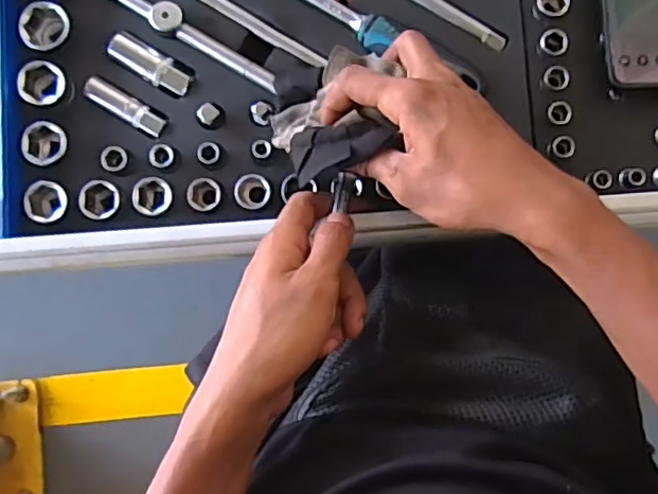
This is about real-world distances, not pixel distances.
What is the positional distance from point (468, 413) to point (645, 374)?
0.341ft

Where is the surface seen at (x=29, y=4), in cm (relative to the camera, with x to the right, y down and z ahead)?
(-21.4, -17.5, 46.5)

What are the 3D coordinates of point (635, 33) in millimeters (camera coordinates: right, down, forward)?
(224, -155, 429)

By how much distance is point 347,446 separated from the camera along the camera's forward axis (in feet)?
1.283

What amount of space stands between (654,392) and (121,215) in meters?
0.364

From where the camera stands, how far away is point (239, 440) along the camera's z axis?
0.345 meters

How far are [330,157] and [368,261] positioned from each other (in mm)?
182

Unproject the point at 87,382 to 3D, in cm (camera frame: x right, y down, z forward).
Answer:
(-48.9, 27.7, 132.8)

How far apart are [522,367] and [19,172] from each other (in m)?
0.369

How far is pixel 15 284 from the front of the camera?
4.632 feet

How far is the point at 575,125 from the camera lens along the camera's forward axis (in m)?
0.434

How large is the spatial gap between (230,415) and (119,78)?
273 millimetres

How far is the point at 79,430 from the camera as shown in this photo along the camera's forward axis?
132.1 centimetres

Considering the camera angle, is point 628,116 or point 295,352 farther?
point 628,116

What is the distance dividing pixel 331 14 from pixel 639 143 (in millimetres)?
248

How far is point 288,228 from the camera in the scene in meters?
0.389

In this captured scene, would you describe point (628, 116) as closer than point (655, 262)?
No

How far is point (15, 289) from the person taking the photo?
1413 millimetres

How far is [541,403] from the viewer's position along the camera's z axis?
14.06 inches

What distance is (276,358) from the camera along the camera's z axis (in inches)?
13.52
